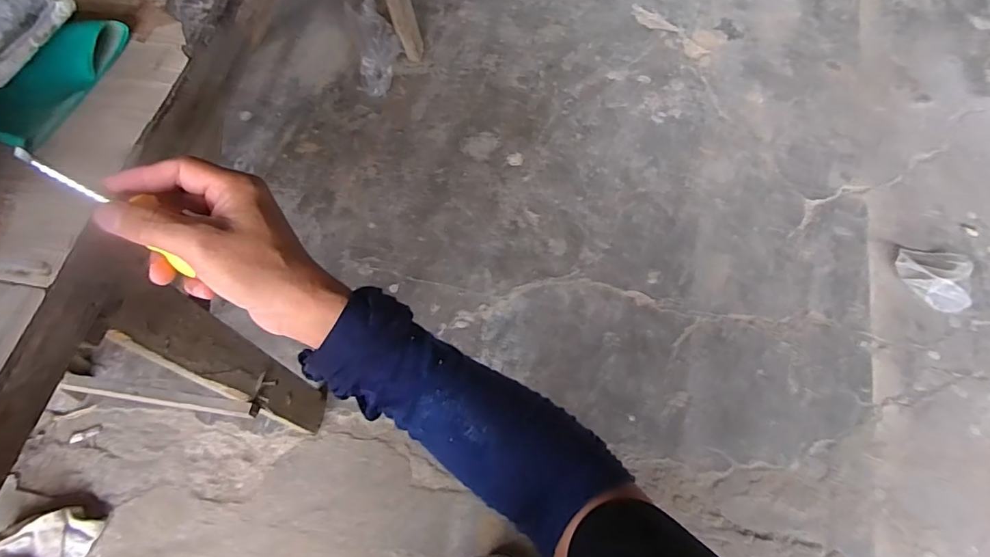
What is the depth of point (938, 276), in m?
0.744
